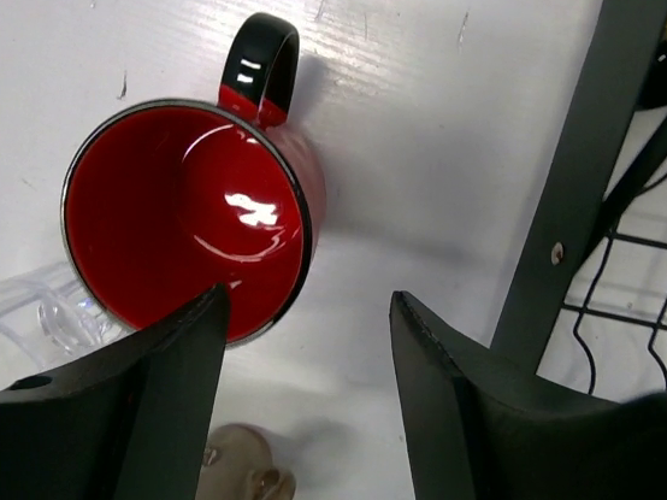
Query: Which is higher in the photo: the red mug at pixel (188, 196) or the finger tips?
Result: the red mug at pixel (188, 196)
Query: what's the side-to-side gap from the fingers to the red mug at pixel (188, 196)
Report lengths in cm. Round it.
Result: left: 7
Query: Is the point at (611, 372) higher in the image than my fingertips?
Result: no
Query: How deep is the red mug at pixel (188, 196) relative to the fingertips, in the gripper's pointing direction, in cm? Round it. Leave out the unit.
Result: 9
